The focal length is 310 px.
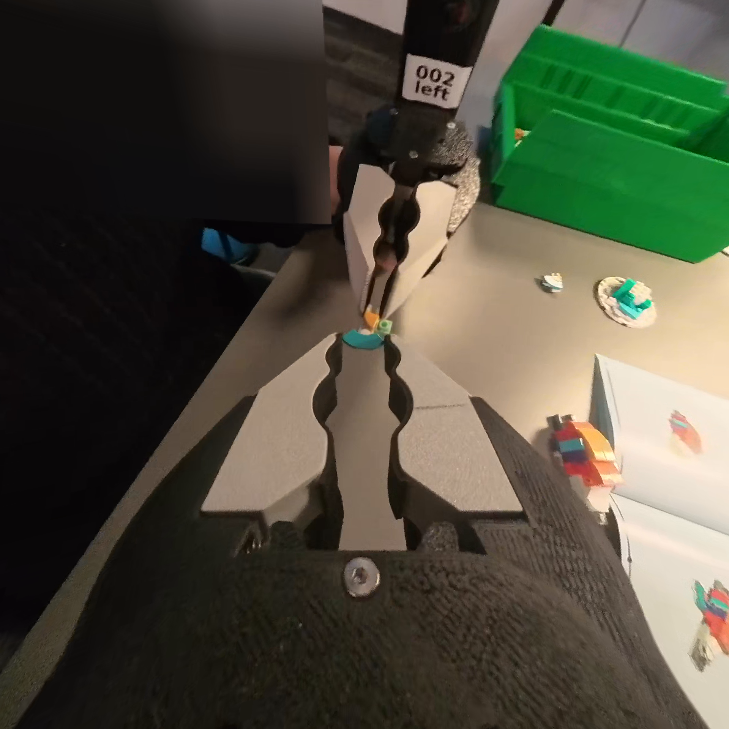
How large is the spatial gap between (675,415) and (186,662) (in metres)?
0.370

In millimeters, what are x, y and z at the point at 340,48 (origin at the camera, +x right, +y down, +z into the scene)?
(-163, -2166, 2095)

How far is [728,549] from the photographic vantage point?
22.1 centimetres

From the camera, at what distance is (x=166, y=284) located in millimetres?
222

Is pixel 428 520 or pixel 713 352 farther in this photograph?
pixel 713 352

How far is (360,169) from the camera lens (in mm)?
194

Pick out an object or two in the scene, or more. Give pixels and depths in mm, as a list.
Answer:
- multicoloured lego build [584, 453]: 222 mm
- small assembly [376, 320]: 163 mm
- open instruction booklet [670, 453]: 243 mm

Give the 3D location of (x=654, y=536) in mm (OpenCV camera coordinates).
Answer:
(203, 120, 214)

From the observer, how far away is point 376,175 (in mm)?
193

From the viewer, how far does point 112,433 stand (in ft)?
0.667

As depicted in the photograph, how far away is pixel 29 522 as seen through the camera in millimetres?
195

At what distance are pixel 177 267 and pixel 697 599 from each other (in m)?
0.425

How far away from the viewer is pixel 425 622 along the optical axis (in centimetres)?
4.5

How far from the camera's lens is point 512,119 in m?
0.358

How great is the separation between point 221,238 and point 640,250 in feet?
3.899

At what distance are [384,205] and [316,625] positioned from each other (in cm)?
19.7

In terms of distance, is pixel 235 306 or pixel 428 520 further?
pixel 235 306

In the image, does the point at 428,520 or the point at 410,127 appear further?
the point at 410,127
